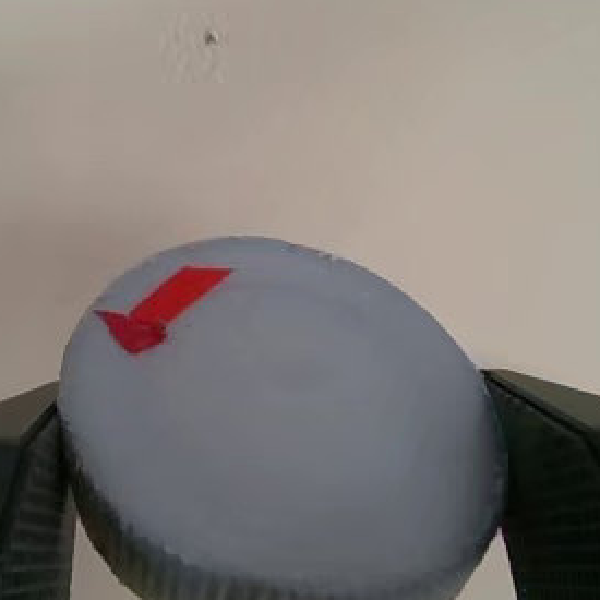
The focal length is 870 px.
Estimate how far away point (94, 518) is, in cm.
8.4
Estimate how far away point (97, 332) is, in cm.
9.5
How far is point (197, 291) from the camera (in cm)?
10.0
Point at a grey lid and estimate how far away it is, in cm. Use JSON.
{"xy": [289, 463], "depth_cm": 8.4}
